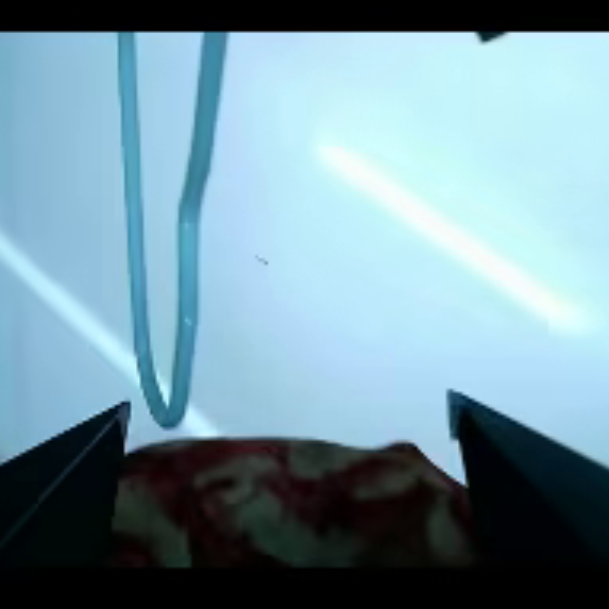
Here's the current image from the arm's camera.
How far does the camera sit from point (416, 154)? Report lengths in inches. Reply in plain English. Point (416, 154) is at a depth of 9.1 in.
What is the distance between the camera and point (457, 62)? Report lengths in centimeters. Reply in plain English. From the viewpoint of this photo, point (457, 62) is 22.3 cm away.
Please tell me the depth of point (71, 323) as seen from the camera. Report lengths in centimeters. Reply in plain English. Point (71, 323) has a depth from the camera of 28.2 cm.
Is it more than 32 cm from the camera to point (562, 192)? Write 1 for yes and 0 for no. 0
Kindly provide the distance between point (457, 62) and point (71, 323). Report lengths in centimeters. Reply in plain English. In the real scene, point (457, 62) and point (71, 323) are separated by 16.3 cm, point to point.
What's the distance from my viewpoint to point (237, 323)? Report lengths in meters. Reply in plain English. The distance from the camera to point (237, 323) is 0.255 m.
